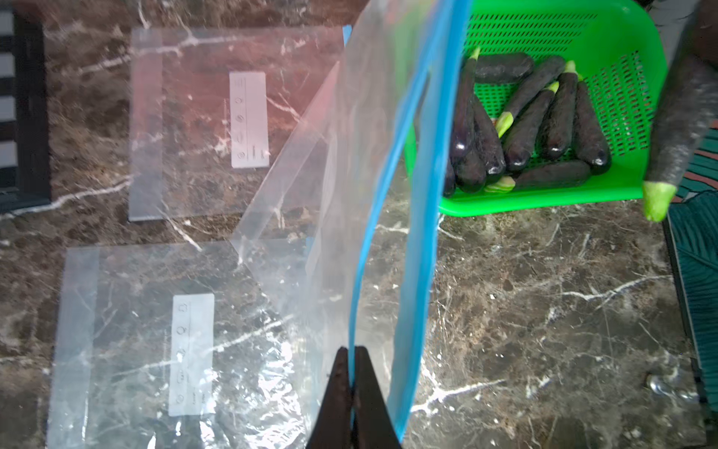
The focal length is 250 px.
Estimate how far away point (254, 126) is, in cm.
37.5
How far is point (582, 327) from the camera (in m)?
0.39
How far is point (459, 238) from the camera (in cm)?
38.5
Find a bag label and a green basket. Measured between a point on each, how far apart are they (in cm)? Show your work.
Bag label: at (248, 83), depth ≈ 38.2 cm
Green basket: at (602, 33), depth ≈ 37.9 cm
Difference in the image plane ≈ 54.1 cm
Depth difference = 38.2 − 37.9 = 0.3 cm
Straight-line distance = √(difference in the image plane² + depth difference²) = √(54.1² + 0.3²) = 54.1 cm
